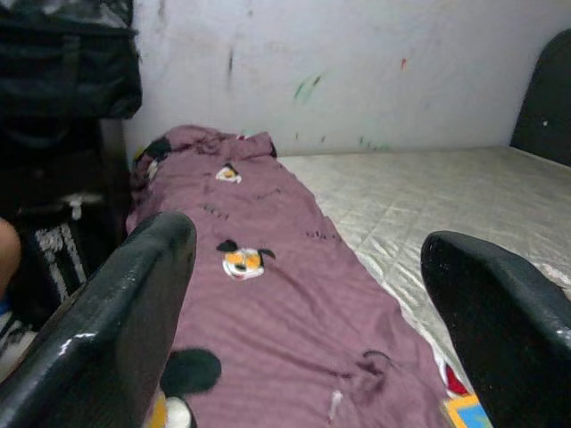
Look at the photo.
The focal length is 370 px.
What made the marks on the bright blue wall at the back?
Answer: The wall is whitish, not bright blue; what made the marks isn't clear.
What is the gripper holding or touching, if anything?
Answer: Nothing that can be seen between its fingers
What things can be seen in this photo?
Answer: Cartoon-print cloth, mattress, dark bags, wall, gripper fingers
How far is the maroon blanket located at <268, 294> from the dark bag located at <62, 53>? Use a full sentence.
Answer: In the real scene, the maroon blanket located at <268, 294> and the dark bag located at <62, 53> are separated by 27.8 inches, point to point.
